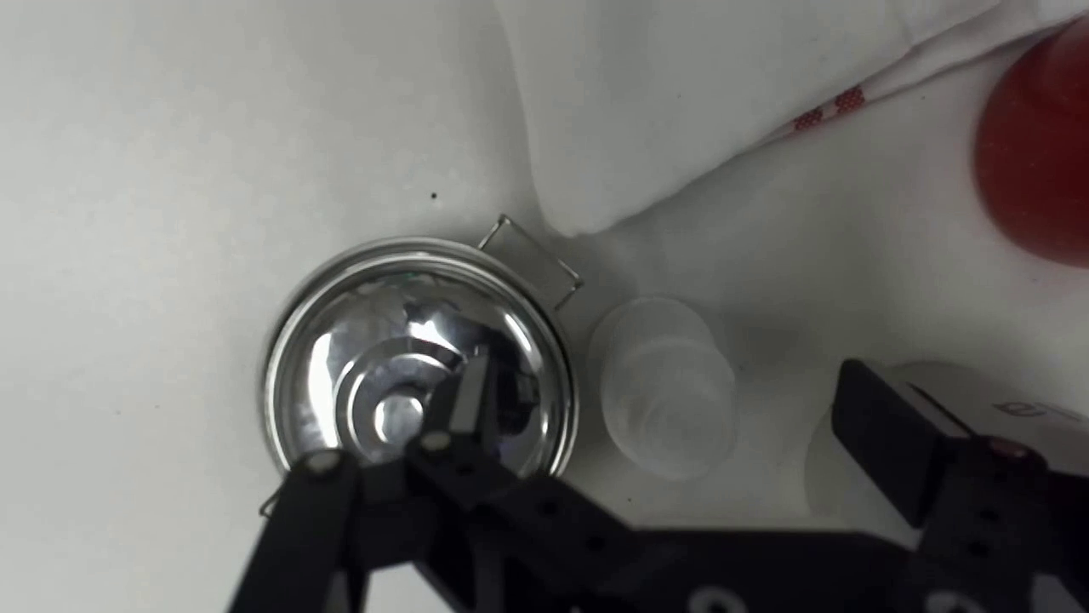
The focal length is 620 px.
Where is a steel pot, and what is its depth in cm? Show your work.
Position in the image: (410, 300)
Edge pixels: (271, 339), (568, 347)
Size in pixels = √((568 - 271)² + (347 - 339)²) = 297 px
Actual size ≈ 9.2 cm
Depth = focal length × actual size / size in pixels = 620 × 9.2 / 297 = 19.2 cm
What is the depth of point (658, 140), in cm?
17.6
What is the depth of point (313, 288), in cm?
19.1
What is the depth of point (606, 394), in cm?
16.9
